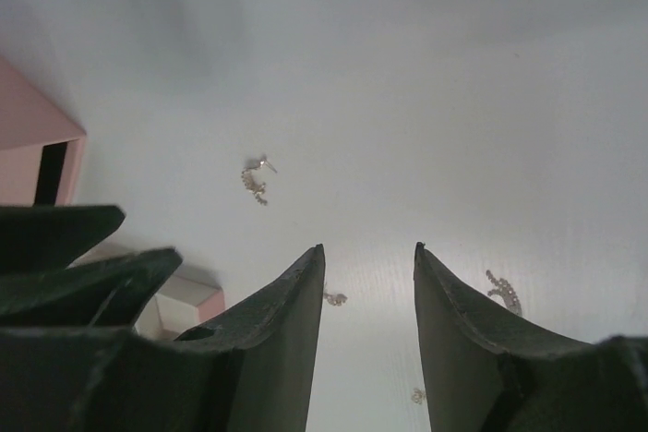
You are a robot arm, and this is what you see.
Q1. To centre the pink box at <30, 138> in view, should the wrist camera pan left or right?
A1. left

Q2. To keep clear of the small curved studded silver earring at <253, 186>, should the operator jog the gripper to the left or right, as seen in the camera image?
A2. right

